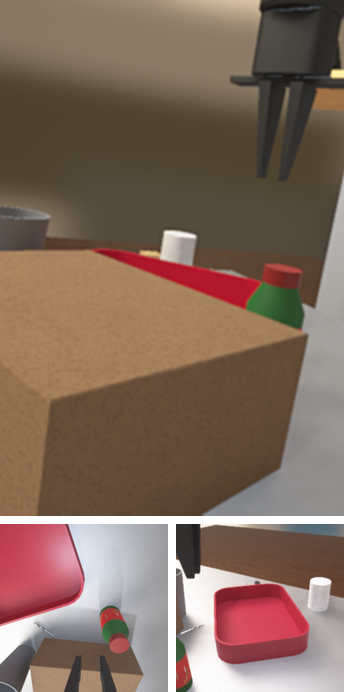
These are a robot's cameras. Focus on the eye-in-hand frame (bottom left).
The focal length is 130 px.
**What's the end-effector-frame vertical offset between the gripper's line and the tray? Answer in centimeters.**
Up by 6.4 cm.

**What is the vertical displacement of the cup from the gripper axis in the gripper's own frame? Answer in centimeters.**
Down by 12.1 cm.

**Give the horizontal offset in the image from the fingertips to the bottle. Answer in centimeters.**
Right by 3.9 cm.

